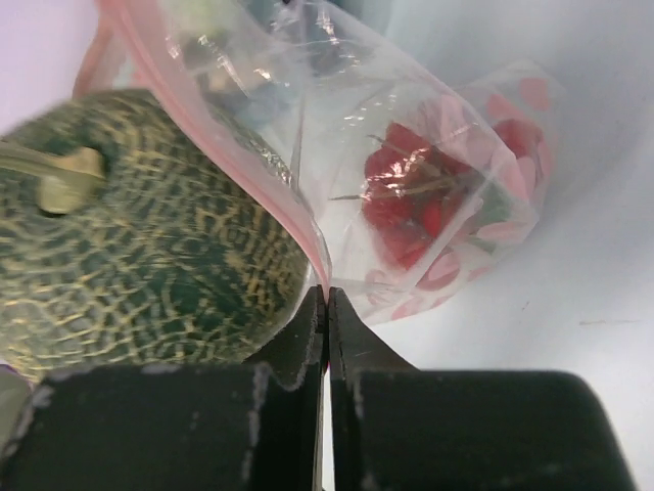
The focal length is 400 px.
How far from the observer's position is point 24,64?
2.257 ft

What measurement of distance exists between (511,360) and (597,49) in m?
0.234

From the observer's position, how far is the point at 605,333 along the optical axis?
282mm

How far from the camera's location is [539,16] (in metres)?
0.296

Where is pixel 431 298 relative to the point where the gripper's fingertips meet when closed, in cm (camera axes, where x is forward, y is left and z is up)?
(19.6, -8.7, -3.2)

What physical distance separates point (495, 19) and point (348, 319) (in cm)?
30.6

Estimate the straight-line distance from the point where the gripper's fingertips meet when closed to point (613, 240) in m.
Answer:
0.234

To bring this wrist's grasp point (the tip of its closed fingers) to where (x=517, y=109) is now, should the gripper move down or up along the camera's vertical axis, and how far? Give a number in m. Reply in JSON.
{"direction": "up", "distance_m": 0.113}

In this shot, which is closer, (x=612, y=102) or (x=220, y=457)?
(x=220, y=457)

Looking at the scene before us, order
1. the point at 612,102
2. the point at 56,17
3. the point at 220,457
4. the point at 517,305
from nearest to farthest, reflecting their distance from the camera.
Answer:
the point at 220,457
the point at 612,102
the point at 517,305
the point at 56,17

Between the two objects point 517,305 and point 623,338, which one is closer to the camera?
point 623,338

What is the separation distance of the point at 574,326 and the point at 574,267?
4.4cm

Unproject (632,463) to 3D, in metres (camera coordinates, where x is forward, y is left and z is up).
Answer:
(0.275, -0.208, -0.155)

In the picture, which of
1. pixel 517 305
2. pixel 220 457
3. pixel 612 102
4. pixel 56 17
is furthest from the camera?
pixel 56 17

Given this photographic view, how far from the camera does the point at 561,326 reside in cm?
29.7

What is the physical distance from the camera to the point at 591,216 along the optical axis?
28.3 cm

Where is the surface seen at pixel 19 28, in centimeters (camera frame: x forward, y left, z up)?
(66.4, 51.1, 34.7)

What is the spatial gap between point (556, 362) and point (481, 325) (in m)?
0.059

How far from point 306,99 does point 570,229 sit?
0.233 m

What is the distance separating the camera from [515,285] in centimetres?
31.4

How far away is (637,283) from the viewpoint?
0.886ft

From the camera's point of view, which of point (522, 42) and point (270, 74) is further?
point (270, 74)

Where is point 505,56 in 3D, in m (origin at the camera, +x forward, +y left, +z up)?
(0.310, -0.134, 0.141)

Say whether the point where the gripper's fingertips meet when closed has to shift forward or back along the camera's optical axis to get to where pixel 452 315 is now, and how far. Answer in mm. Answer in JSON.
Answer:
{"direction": "forward", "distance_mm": 196}

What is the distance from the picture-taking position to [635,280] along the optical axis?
0.888ft

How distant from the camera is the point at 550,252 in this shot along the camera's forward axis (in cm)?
29.9

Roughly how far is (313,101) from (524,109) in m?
0.167
